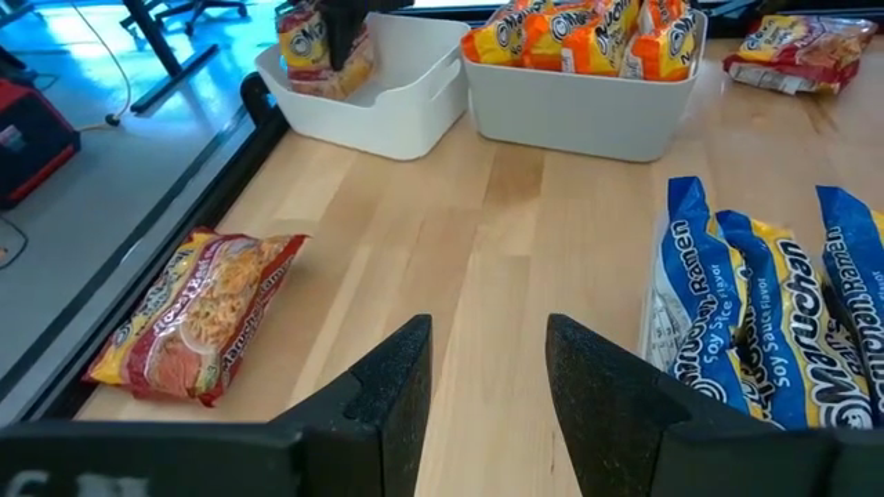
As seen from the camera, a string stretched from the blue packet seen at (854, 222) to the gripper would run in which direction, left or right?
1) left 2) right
1
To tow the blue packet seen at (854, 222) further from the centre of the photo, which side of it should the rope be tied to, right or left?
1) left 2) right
2
